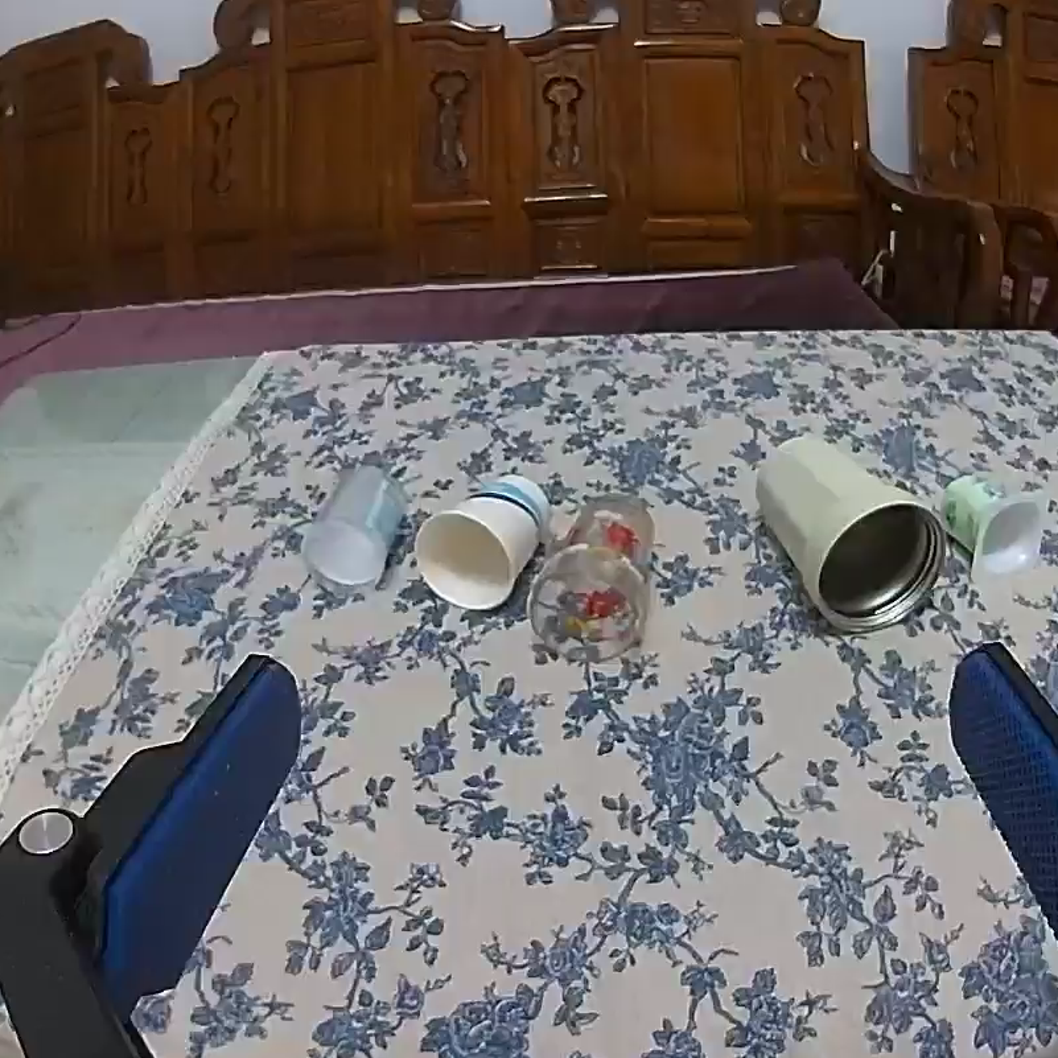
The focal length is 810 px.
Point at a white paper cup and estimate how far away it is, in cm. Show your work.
Position in the image: (478, 547)
Edge pixels: (443, 598), (515, 476)
Apparent size = √((515 - 443)² + (598 - 476)²) = 142 px
Physical size ≈ 9.5 cm
Depth = focal length · physical size / apparent size = 810 · 9.5 / 142 = 54.2 cm
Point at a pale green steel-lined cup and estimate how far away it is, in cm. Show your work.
Position in the image: (867, 547)
Edge pixels: (806, 588), (879, 478)
Apparent size = √((879 - 806)² + (588 - 478)²) = 132 px
Physical size ≈ 7.9 cm
Depth = focal length · physical size / apparent size = 810 · 7.9 / 132 = 48.5 cm
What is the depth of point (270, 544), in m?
0.568
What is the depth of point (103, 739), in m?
0.387
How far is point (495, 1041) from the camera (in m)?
0.259
